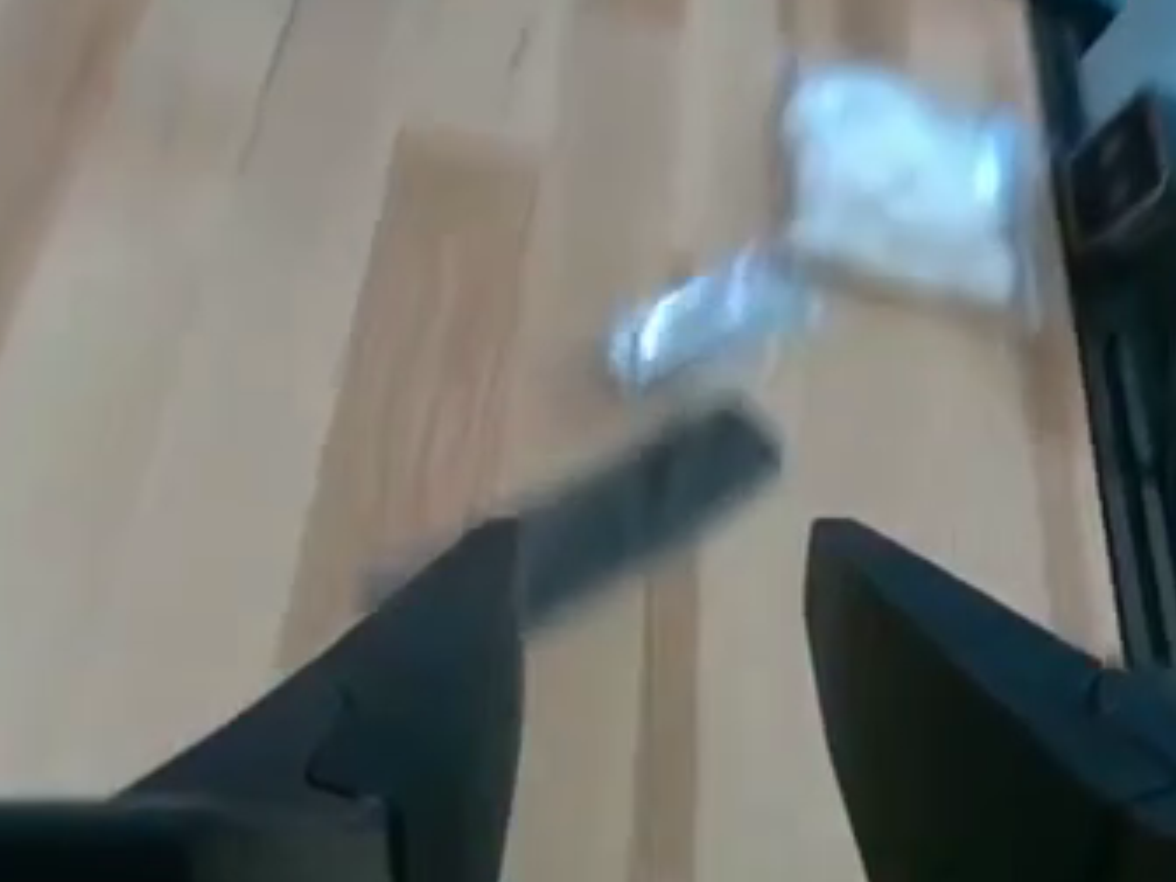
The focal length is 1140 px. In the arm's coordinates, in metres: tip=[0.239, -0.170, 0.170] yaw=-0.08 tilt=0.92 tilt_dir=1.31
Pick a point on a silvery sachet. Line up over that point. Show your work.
Silvery sachet: pixel (705, 320)
Going straight down, the gripper lands at: (444, 849)
Error right in the picture ≈ 0.072 m
Error up in the picture ≈ 0.153 m
Picture right, in the arm's axes = (cos(yaw), sin(yaw)) = (cos(-0.08), sin(-0.08)) = (0.997, -0.080)
Picture up, in the arm's axes = (-sin(yaw), cos(yaw)) = (0.080, 0.997)
Move = error right * picture right + error up * picture up = 0.072 * (0.997, -0.080) + 0.153 * (0.080, 0.997) = (0.084, 0.147) m
Goal = tip + move = (0.239, -0.170) + (0.084, 0.147) = (0.323, -0.023) m
Length of the move = sqrt(0.084^2 + 0.147^2) = 0.169 m
Lined up before the move (within 0.02 m)? 0.169 >= 0.02, so no
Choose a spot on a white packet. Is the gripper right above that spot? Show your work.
White packet: pixel (904, 190)
Going straight down, the gripper lands at: (444, 849)
Error right in the picture ≈ 0.135 m
Error up in the picture ≈ 0.198 m
Picture right, in the arm's axes = (cos(yaw), sin(yaw)) = (cos(-0.08), sin(-0.08)) = (0.997, -0.080)
Picture up, in the arm's axes = (-sin(yaw), cos(yaw)) = (0.080, 0.997)
Move = error right * picture right + error up * picture up = 0.135 * (0.997, -0.080) + 0.198 * (0.080, 0.997) = (0.150, 0.187) m
Goal = tip + move = (0.239, -0.170) + (0.150, 0.187) = (0.389, 0.017) m
Length of the move = sqrt(0.150^2 + 0.187^2) = 0.240 m
Lined up (within 0.02 m)? 0.240 >= 0.02, so no
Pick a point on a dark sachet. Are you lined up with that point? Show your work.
Dark sachet: pixel (638, 495)
Going straight down, the gripper lands at: (444, 849)
Error right in the picture ≈ 0.049 m
Error up in the picture ≈ 0.093 m
Picture right, in the arm's axes = (cos(yaw), sin(yaw)) = (cos(-0.08), sin(-0.08)) = (0.997, -0.080)
Picture up, in the arm's axes = (-sin(yaw), cos(yaw)) = (0.080, 0.997)
Move = error right * picture right + error up * picture up = 0.049 * (0.997, -0.080) + 0.093 * (0.080, 0.997) = (0.056, 0.089) m
Goal = tip + move = (0.239, -0.170) + (0.056, 0.089) = (0.295, -0.081) m
Length of the move = sqrt(0.056^2 + 0.089^2) = 0.105 m
Lined up (within 0.02 m)? 0.105 >= 0.02, so no
